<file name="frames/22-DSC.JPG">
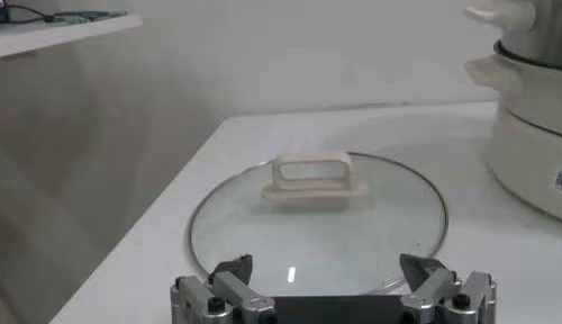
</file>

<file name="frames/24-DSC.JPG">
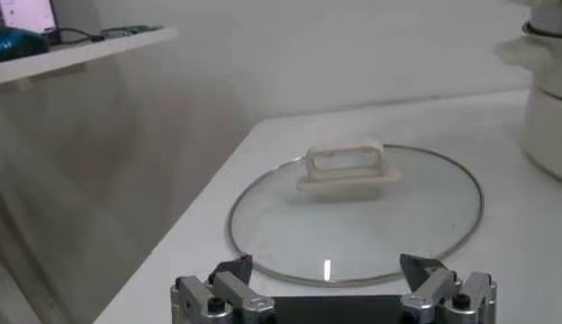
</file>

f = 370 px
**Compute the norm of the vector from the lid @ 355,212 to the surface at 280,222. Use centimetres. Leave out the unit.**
8.3

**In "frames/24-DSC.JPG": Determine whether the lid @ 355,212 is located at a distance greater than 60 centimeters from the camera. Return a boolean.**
False

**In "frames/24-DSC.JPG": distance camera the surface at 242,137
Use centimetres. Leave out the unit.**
82.3

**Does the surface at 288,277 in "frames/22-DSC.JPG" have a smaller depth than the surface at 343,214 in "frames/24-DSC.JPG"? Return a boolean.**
True

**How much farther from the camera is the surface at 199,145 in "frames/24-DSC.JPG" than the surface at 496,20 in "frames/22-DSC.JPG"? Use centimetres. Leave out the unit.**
51.7

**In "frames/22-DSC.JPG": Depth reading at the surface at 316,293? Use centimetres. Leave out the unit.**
30.4

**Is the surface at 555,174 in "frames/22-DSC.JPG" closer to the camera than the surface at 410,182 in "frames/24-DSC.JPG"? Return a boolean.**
True

